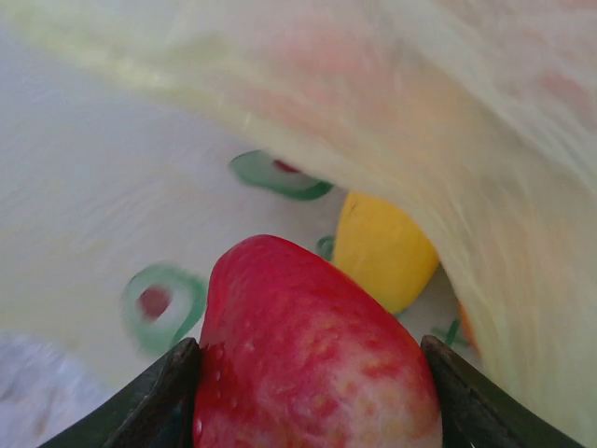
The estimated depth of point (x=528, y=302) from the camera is 16.5 cm.
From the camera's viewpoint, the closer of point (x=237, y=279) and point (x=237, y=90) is point (x=237, y=279).
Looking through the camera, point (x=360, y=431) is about 6.5 cm away.
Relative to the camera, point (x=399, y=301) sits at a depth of 15.6 cm.
